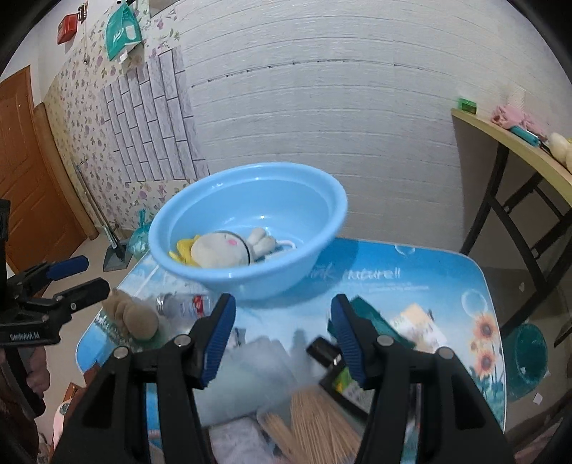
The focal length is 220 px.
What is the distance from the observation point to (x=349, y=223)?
83.3cm

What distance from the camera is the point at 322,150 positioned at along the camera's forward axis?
0.67 meters

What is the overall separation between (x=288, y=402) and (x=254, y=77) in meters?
0.77

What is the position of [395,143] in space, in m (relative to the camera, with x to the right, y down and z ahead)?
(0.349, -0.306, 0.576)

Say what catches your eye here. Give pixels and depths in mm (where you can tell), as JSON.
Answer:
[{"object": "teal box", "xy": [375, 321]}, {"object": "pale stuffed doll", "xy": [222, 250], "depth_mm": 238}, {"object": "clear plastic bag", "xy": [264, 361]}]

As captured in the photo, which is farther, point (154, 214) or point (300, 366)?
point (154, 214)

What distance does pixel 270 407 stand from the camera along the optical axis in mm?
161

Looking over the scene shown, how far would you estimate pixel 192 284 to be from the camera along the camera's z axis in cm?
29.3

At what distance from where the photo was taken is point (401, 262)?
28.2 centimetres

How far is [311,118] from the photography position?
0.60 m

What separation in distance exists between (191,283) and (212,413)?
0.19 m

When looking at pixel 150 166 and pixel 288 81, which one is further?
pixel 150 166

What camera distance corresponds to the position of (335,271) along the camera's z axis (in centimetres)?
28.6

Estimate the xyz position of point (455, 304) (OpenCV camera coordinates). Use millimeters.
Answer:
(222, 83, 211)

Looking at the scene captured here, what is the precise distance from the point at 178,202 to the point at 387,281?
1.046ft

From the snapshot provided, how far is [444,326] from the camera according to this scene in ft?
0.64

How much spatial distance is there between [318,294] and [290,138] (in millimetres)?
574

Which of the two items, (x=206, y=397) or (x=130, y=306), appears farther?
(x=130, y=306)
